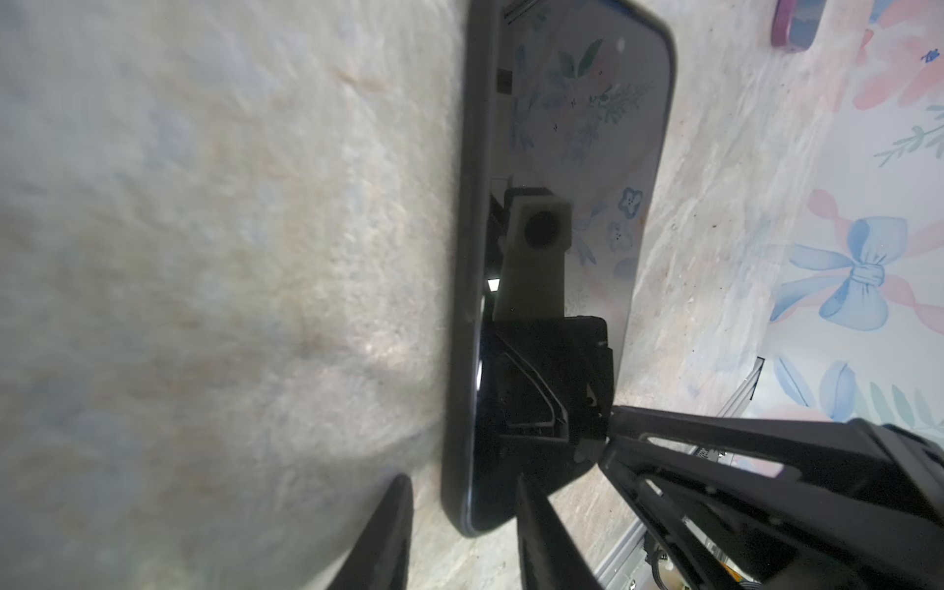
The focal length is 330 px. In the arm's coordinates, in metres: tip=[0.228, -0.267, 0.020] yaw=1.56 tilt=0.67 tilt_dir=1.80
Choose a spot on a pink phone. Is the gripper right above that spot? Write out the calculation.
Pink phone: at (791, 40)
Going straight down, the gripper lands at: (439, 469)
Error right in the image ≈ 0.248 m
Error up in the image ≈ 0.153 m
Image right, in the arm's axes = (cos(yaw), sin(yaw)) = (cos(1.56), sin(1.56)) = (0.011, 1.000)
Image up, in the arm's axes = (-sin(yaw), cos(yaw)) = (-1.000, 0.011)
Move = error right × image right + error up × image up = 0.248 × (0.011, 1.000) + 0.153 × (-1.000, 0.011) = (-0.150, 0.250) m
Target = tip + move = (0.228, -0.267) + (-0.150, 0.250) = (0.078, -0.017) m
Length of the move = √((-0.150)² + 0.250²) = 0.292 m
Lined up (within 0.02 m)? 0.292 ≥ 0.02, so no
